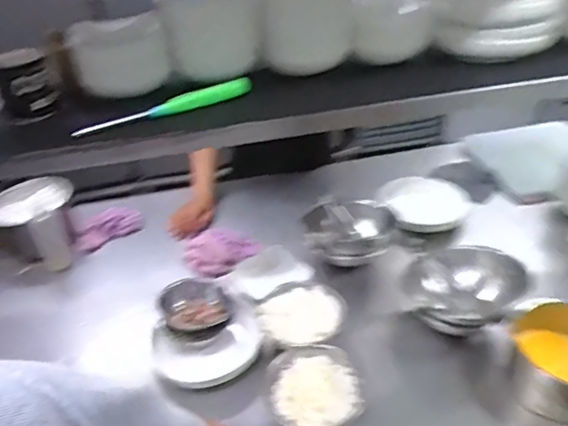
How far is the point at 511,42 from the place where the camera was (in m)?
0.845

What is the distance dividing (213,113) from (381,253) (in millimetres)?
525

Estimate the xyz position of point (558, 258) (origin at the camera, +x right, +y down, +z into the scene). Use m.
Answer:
(0.704, 0.118, 1.256)

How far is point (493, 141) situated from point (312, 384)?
999mm

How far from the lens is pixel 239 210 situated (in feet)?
4.667

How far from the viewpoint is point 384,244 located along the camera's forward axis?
44.75 inches

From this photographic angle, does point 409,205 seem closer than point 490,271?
No

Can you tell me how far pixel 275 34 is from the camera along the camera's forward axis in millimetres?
846

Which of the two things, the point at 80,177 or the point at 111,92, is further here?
the point at 80,177

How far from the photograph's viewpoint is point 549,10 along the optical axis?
0.820m

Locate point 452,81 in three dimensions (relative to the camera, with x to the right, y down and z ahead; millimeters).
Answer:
(344, -269, 1003)

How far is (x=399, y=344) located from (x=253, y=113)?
563 millimetres

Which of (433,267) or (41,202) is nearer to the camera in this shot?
(433,267)

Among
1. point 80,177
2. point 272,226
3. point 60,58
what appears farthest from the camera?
point 272,226

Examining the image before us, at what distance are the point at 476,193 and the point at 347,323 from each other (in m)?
0.631

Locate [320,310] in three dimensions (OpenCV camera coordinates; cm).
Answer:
(7.2, 19.4, 97.1)

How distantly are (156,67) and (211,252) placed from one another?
53.3 cm

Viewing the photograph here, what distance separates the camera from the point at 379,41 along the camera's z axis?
876 mm

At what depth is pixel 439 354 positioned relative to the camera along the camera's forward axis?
1.007 metres

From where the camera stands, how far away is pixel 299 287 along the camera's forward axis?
40.98 inches

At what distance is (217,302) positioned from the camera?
102.9cm

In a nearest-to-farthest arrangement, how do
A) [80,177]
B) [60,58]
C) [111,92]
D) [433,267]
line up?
[60,58] → [111,92] → [433,267] → [80,177]

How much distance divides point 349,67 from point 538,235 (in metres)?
0.766
